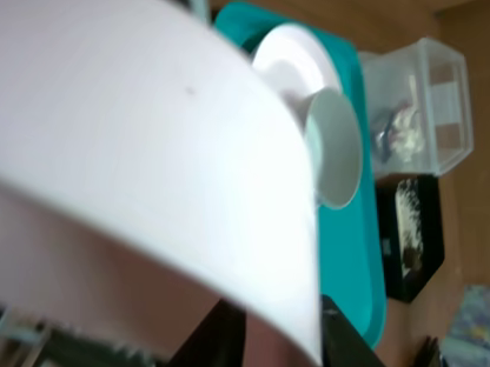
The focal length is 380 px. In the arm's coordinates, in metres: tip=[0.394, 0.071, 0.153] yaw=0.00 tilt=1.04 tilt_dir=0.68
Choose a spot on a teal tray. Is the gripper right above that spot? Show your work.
Teal tray: pixel (352, 285)
Where the gripper would land: (16, 263)
Error right in the image ≈ 0.401 m
Error up in the image ≈ -0.061 m
Image right, in the arm's axes = (cos(yaw), sin(yaw)) = (cos(0.00), sin(0.00)) = (1.000, 0.000)
Image up, in the arm's axes = (-sin(yaw), cos(yaw)) = (0.000, 1.000)
Move = error right · image right + error up · image up = 0.401 · (1.000, 0.000) + (-0.061) · (0.000, 1.000) = (0.401, -0.061) m
New position = tip + move = (0.394, 0.071) + (0.401, -0.061) = (0.795, 0.010) m
Distance to move = √(0.401² + (-0.061)²) = 0.406 m
Lined up (within 0.02 m)? 0.406 ≥ 0.02, so no
